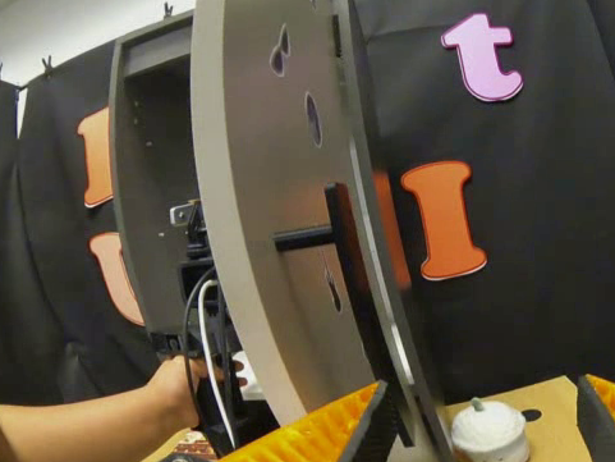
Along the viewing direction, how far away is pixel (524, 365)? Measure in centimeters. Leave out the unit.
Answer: 86.3
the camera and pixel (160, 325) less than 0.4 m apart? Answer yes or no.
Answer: no
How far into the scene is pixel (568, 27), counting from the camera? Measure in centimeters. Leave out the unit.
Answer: 79.8
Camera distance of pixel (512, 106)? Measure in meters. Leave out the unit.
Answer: 0.831
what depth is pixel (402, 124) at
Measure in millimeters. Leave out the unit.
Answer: 881
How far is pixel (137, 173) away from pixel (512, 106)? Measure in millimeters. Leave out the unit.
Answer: 816
